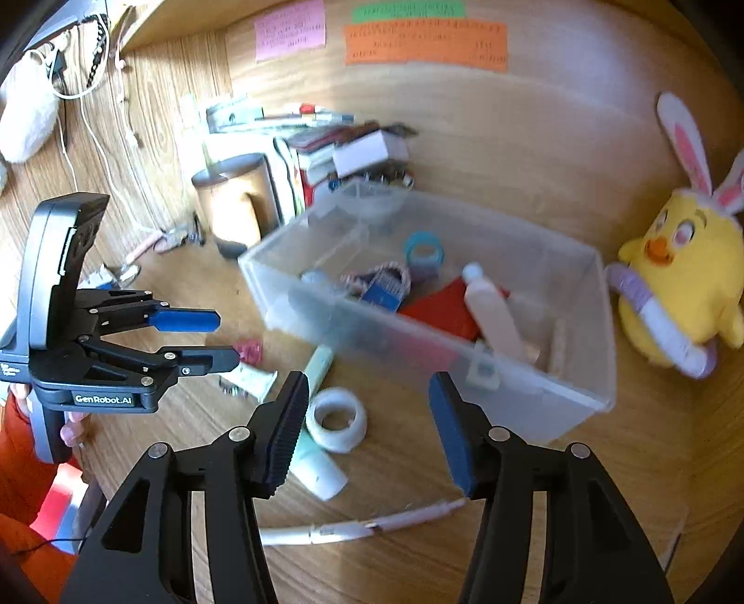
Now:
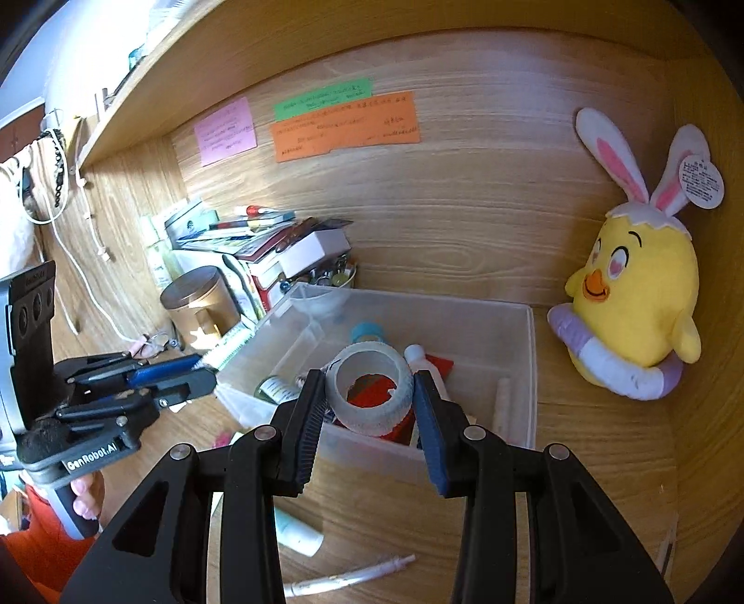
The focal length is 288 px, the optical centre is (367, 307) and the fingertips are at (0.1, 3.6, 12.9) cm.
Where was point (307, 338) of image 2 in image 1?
[353, 240]
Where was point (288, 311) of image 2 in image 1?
[330, 213]
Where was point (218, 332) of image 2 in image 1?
[254, 214]
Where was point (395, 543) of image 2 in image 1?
[438, 483]
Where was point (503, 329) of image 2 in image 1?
[567, 269]
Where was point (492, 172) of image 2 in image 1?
[572, 120]
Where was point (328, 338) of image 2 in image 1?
[374, 247]
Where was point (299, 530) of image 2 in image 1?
[319, 464]
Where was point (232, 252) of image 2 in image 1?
[285, 137]
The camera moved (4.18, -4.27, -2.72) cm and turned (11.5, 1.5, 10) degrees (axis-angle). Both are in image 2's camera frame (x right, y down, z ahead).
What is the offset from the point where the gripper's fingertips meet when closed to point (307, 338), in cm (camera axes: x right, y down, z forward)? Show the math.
In image 1: (353, 240)
Lens distortion: small
Corrected for the turn = (353, 240) rotated by (-11.5, -1.5, -10) degrees = (340, 303)
Disparity in y = 303 - 338 = -35 px
Pixels from centre = 303 - 307 = -4 px
Depth = (focal length × move down - pixels from centre × move ahead) / disparity = (288 × (-4.27) - (-4) × (-2.72)) / (-35) = (-1229.76 - 10.88) / (-35) = -1240.64 / (-35) = 35.4 cm
Right of the camera ≈ -7.5 cm
Down from the camera ≈ 3.9 cm
From the fingertips = (right, down, depth) - fingertips = (-7.5, 3.9, 35.4) - (0.1, 3.6, 12.9) = (-7.6, 0.3, 22.5) cm
Between the fingers? no
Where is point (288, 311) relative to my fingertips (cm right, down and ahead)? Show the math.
In image 1: (330, 213)
Lens distortion: too large to triangulate
Estimated depth ≈ 31.3 cm
Right of the camera ≈ -8.9 cm
Down from the camera ≈ 0.4 cm
From the fingertips = (right, down, depth) - fingertips = (-8.9, 0.4, 31.3) - (0.1, 3.6, 12.9) = (-9.0, -3.2, 18.4) cm
Between the fingers? no
